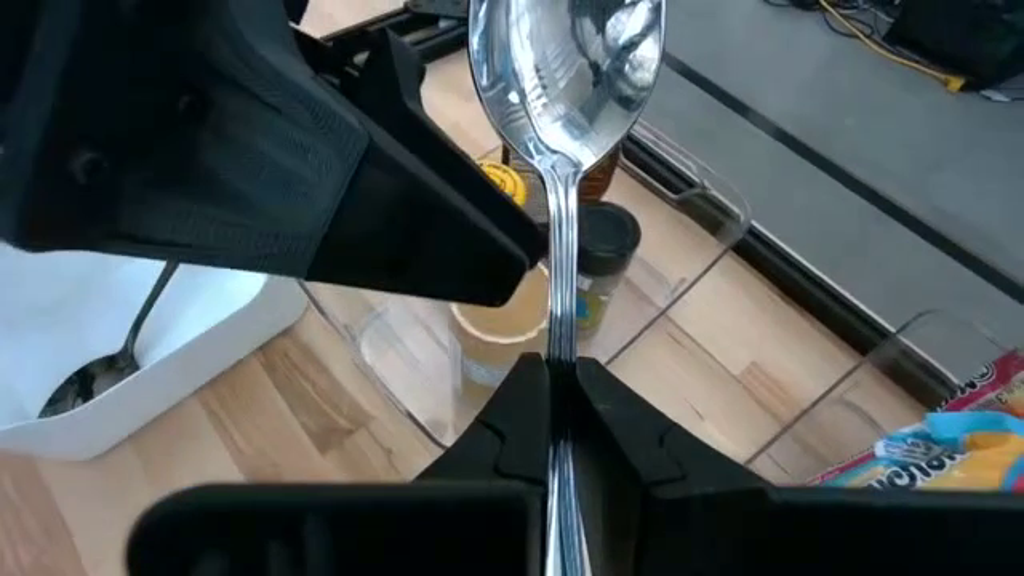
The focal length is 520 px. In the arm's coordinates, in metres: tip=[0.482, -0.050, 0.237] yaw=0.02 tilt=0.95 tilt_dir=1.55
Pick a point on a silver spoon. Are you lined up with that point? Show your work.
Silver spoon: pixel (564, 53)
Where the gripper would land if lowered straight down: (505, 547)
Error right in the picture ≈ -0.002 m
Error up in the picture ≈ 0.054 m
Picture right, in the arm's axes = (cos(yaw), sin(yaw)) = (cos(0.02), sin(0.02)) = (1.000, 0.020)
Picture up, in the arm's axes = (-sin(yaw), cos(yaw)) = (-0.020, 1.000)
Move = error right × picture right + error up × picture up = -0.002 × (1.000, 0.020) + 0.054 × (-0.020, 1.000) = (-0.003, 0.054) m
Target = tip + move = (0.482, -0.050) + (-0.003, 0.054) = (0.479, 0.004) m
Distance to move = √((-0.003)² + 0.054²) = 0.054 m
Lined up (within 0.02 m)? 0.054 ≥ 0.02, so no
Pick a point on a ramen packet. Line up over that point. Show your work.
Ramen packet: pixel (954, 453)
Where the gripper would land if lowered straight down: (505, 547)
Error right in the picture ≈ 0.225 m
Error up in the picture ≈ 0.033 m
Picture right, in the arm's axes = (cos(yaw), sin(yaw)) = (cos(0.02), sin(0.02)) = (1.000, 0.020)
Picture up, in the arm's axes = (-sin(yaw), cos(yaw)) = (-0.020, 1.000)
Move = error right × picture right + error up × picture up = 0.225 × (1.000, 0.020) + 0.033 × (-0.020, 1.000) = (0.224, 0.038) m
Target = tip + move = (0.482, -0.050) + (0.224, 0.038) = (0.706, -0.012) m
Distance to move = √(0.224² + 0.038²) = 0.227 m
Already lined up (within 0.02 m)? 0.227 ≥ 0.02, so no
